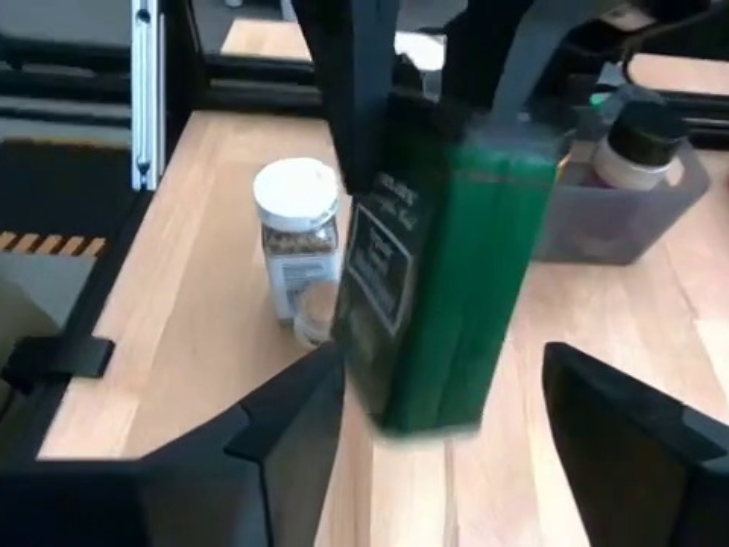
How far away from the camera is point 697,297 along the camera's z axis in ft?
1.178

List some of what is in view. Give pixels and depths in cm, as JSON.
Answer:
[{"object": "green tin", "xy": [441, 274], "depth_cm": 10.2}]

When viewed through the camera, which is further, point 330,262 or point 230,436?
point 330,262

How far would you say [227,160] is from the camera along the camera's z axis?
437 millimetres

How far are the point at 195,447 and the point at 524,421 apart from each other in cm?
27.2

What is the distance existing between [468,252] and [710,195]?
0.451 m

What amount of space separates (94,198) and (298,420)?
169.8 cm

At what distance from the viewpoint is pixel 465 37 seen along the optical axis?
0.151 metres

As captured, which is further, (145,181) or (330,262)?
(145,181)

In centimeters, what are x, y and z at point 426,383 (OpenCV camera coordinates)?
(1.4, 2.5, 11.3)

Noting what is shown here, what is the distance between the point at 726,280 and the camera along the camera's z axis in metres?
0.371

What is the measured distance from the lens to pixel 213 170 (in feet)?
1.403

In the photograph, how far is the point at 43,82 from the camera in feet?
1.583

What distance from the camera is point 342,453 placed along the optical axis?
0.931ft

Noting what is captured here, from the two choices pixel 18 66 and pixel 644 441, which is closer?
pixel 644 441

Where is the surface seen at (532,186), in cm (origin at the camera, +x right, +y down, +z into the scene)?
(3.4, -1.8, 9.7)

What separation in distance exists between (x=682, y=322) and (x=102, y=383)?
1.295ft

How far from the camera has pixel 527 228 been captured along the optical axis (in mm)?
101
